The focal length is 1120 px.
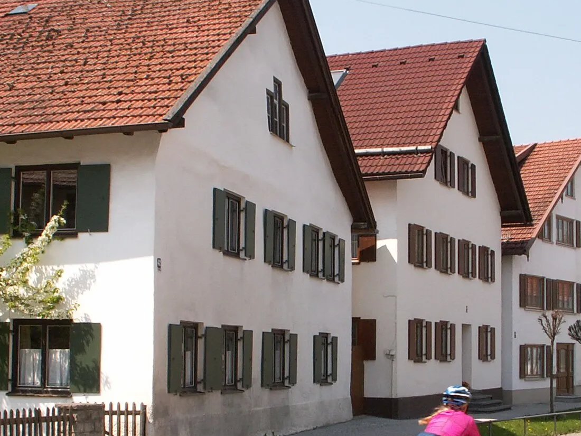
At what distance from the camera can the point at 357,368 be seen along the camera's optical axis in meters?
31.7

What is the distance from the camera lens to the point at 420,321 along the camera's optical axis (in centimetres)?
3312

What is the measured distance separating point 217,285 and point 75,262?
325cm

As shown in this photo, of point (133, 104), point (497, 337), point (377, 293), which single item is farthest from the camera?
point (497, 337)

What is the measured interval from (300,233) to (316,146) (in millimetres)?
2443

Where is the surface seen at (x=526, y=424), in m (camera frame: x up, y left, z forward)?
(-5.34, -6.11, 28.49)

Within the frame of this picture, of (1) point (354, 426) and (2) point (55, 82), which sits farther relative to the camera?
(1) point (354, 426)

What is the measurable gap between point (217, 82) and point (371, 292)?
11.5 m

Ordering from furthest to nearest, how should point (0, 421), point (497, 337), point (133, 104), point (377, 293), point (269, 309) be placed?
point (497, 337) → point (377, 293) → point (269, 309) → point (133, 104) → point (0, 421)

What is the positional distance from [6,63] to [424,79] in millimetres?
16253

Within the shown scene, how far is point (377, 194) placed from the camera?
1261 inches

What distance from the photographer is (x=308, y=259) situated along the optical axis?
1073 inches

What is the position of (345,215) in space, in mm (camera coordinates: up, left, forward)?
(55, -1463, 29940)

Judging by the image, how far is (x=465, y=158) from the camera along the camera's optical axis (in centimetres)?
3705

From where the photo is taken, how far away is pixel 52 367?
19.9 meters

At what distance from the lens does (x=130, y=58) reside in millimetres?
21351

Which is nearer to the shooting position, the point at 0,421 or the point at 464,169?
the point at 0,421

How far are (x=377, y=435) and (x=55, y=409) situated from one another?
1123 centimetres

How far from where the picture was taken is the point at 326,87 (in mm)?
27377

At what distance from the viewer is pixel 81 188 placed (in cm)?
1982

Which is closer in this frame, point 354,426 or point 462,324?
point 354,426

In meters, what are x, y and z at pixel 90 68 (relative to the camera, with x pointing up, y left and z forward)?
(2.76, 3.69, 21.20)

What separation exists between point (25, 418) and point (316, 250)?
42.2ft
